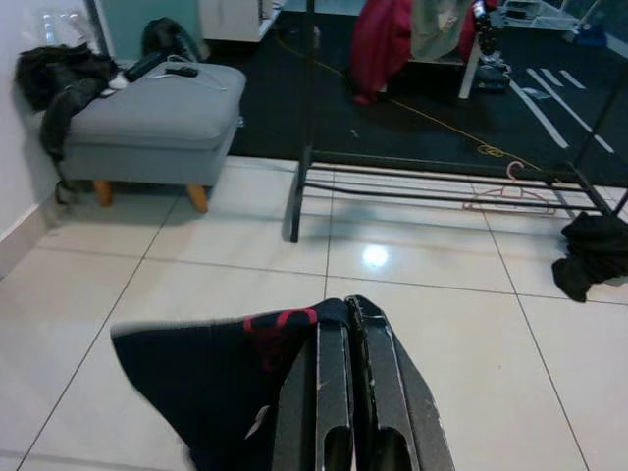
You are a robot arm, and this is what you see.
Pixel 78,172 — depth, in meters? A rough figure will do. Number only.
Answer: 1.12
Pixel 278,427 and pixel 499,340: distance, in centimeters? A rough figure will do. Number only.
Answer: 102
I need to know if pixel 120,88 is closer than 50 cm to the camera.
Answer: no
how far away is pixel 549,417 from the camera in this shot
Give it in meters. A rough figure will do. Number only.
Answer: 0.84
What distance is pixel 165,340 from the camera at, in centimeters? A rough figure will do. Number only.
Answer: 11
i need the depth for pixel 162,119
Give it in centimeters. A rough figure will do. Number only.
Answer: 102
